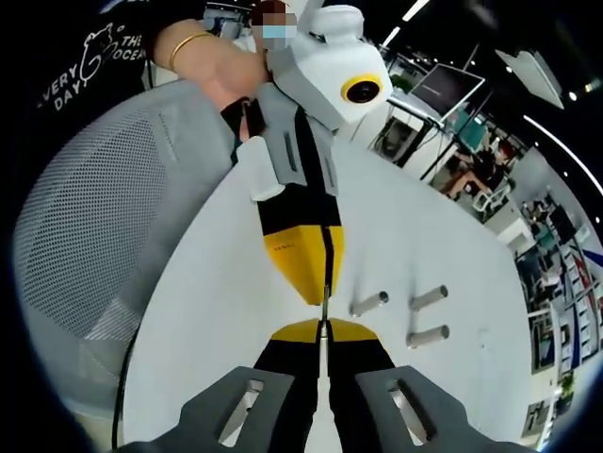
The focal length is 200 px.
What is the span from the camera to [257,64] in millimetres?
95

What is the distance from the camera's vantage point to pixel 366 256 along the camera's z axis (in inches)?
11.52

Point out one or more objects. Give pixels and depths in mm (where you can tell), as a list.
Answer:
- metal pins [369,302]: 200 mm
- grey mesh chair [95,237]
- thin cotter pin [325,304]

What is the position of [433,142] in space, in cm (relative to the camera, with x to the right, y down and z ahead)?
(117.3, -85.3, 156.8)

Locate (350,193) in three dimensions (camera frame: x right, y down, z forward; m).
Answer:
(0.067, -0.067, 0.366)

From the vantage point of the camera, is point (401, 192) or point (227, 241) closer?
point (227, 241)

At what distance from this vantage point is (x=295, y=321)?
0.670ft

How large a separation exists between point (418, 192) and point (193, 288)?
53.6 cm

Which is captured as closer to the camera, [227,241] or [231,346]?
[231,346]

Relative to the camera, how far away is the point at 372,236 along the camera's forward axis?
322 millimetres

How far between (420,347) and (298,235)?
0.274 meters

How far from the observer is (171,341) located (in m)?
0.140

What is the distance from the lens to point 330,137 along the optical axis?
0.152 metres

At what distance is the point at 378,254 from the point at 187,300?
0.900ft

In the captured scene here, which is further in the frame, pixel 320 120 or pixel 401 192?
pixel 401 192

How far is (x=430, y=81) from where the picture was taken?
0.531 meters

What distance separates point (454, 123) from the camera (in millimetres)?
1260

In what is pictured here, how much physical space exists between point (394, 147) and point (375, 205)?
2.311 metres
